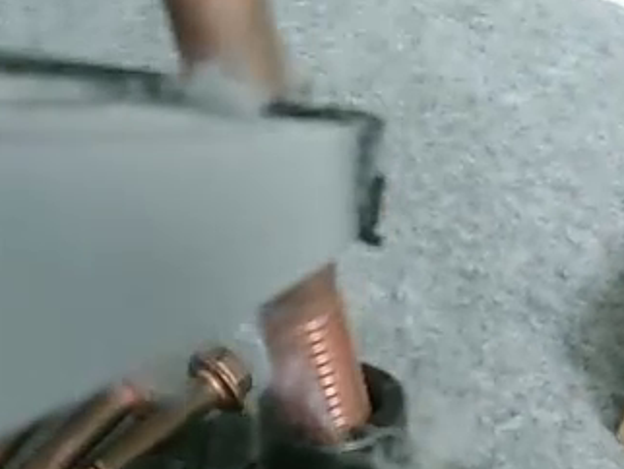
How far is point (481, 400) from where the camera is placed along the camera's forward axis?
24.6 centimetres

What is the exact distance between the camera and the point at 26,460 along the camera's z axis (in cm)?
22.4

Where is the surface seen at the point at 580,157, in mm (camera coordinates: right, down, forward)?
(107, -31, 346)

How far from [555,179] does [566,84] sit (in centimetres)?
7.5

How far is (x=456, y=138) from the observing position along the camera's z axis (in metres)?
0.35

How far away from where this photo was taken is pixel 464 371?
0.834ft

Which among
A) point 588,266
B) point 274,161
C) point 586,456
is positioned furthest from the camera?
point 588,266

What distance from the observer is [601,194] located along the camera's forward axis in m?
0.33

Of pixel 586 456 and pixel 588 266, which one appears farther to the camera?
pixel 588 266

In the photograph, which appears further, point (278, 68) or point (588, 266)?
point (588, 266)

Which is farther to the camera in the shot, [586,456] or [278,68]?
[586,456]

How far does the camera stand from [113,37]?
401mm

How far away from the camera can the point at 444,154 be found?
0.34 meters

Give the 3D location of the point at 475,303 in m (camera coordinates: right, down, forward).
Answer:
(0.053, 0.022, 0.277)

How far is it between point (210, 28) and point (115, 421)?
0.17 metres

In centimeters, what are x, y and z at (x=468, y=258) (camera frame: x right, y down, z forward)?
(5.3, 0.8, 29.5)

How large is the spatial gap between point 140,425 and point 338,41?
0.760 ft

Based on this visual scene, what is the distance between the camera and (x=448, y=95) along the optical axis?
377mm

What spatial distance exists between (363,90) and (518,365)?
161 mm

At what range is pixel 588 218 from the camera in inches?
12.41

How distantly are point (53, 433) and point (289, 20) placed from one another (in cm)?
25.1

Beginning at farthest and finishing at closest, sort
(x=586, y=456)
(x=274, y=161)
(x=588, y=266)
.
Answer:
(x=588, y=266) > (x=586, y=456) > (x=274, y=161)

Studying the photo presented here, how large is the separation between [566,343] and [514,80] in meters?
0.16
